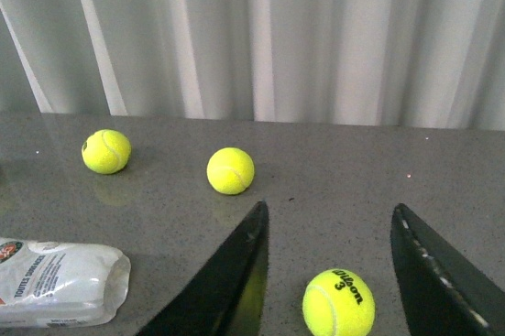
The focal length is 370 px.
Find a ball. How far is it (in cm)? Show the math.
Position in the image: (339, 302)
Opposite edges: (302, 307), (374, 307)
Span in pixels = 374 - 302 = 72 px
Physical span: about 6.5 cm
Distance from the camera = focal length * physical span / span in pixels = 370 * 6.5 / 72 = 33.4 cm
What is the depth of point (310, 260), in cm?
43.5
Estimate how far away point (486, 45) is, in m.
0.640
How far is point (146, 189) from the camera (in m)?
0.542
